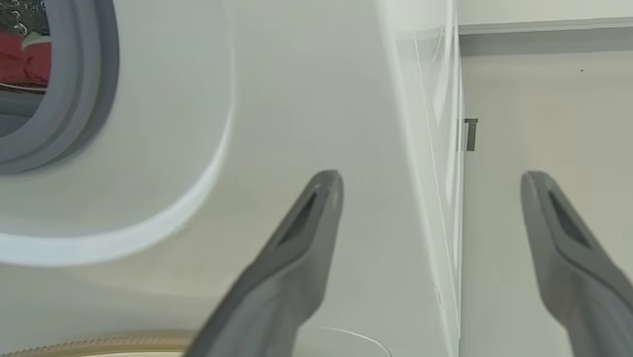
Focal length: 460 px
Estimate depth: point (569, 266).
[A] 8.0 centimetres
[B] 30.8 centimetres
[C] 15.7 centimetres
[A] 8.0 centimetres
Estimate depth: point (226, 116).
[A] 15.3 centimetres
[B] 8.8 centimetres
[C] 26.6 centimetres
[C] 26.6 centimetres
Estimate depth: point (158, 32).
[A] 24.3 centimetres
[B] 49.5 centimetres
[A] 24.3 centimetres
